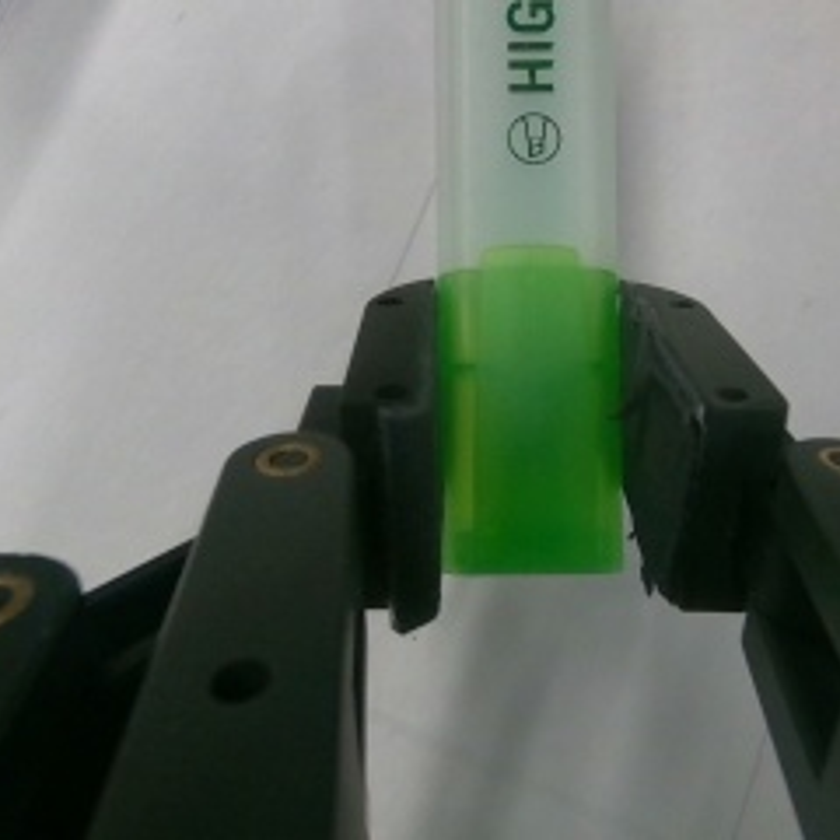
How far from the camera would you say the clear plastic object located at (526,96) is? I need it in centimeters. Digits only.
10.3
